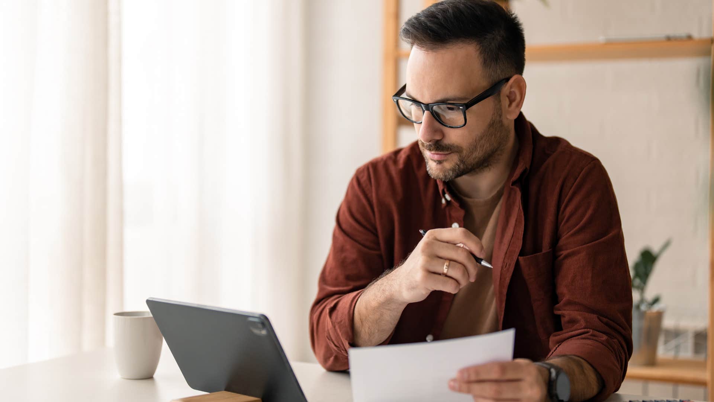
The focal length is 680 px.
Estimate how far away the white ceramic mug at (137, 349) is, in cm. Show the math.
Edge pixels: (137, 311), (137, 380)
Real size ≈ 11.4 cm
Size in pixels = 380 - 311 = 69 px
Distance = focal length * real size / size in pixels = 680 * 11.4 / 69 = 112.3 cm
